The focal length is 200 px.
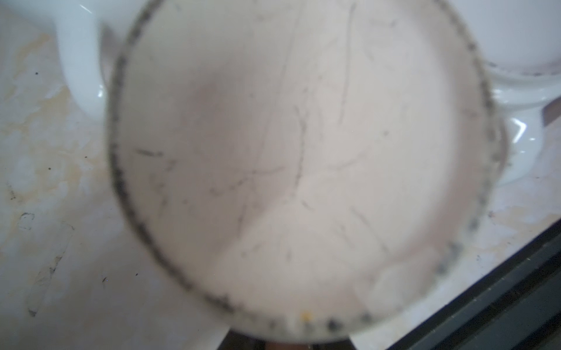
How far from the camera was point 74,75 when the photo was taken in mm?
79

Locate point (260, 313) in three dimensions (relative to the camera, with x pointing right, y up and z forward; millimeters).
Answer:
(-7, -42, 60)

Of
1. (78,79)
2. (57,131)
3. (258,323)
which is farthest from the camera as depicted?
(57,131)

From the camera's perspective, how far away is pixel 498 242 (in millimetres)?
144

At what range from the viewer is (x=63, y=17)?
0.076 metres

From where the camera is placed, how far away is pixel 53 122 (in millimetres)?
161

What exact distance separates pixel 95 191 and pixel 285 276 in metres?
0.178

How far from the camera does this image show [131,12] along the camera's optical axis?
8.1 centimetres

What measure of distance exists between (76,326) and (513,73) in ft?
0.947

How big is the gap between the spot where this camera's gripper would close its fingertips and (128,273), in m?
0.135

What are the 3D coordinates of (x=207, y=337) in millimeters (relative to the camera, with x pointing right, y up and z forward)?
(-57, -119, 145)

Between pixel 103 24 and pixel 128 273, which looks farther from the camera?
pixel 128 273

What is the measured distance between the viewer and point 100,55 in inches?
3.16

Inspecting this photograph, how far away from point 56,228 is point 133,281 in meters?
0.074

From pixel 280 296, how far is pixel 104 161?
178 millimetres

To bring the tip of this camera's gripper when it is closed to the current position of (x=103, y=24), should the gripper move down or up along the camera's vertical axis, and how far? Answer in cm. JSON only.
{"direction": "up", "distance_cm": 10.4}

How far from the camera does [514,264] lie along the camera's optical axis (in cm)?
14.2

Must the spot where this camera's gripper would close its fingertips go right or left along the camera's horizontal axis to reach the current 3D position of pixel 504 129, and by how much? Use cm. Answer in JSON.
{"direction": "right", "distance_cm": 9.1}

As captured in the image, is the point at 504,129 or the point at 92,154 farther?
the point at 92,154

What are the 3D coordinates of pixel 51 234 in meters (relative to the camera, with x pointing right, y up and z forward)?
(-0.184, -0.051, 0.155)

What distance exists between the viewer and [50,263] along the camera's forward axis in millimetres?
153

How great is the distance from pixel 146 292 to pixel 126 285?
0.053 feet

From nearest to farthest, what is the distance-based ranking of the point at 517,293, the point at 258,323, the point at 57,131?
the point at 258,323
the point at 517,293
the point at 57,131

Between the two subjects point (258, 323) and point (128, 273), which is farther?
point (128, 273)

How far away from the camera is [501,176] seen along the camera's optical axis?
8.8 cm

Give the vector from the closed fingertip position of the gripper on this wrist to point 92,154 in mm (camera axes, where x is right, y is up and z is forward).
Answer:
(-154, 60, 64)
